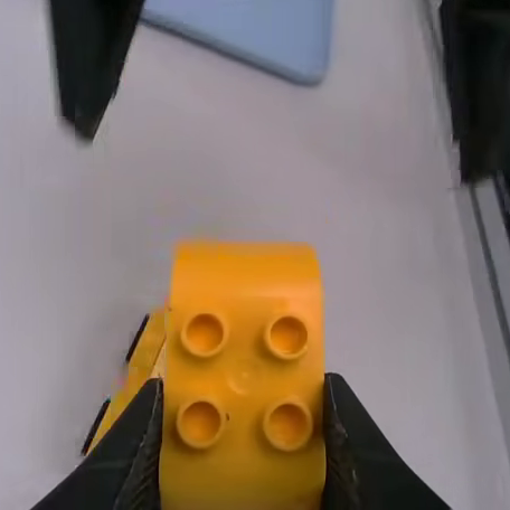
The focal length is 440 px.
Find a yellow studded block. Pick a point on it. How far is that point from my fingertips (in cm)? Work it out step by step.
Where the fingertips would meet: pixel (230, 404), depth ~ 9.5 cm
Yellow studded block: pixel (242, 445), depth ~ 8.2 cm
Forward = object depth - fingertip depth = 8.2 - 9.5 = -1.3 cm
Right of the fingertips ~ 0.2 cm
Down from the fingertips ~ 0.3 cm
Total distance = sqrt(forward**2 + right**2 + down**2) = sqrt((-1.3)**2 + 0.2**2 + 0.3**2) = 1.3 cm
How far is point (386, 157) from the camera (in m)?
0.419
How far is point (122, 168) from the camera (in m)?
0.311
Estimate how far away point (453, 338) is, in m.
0.317
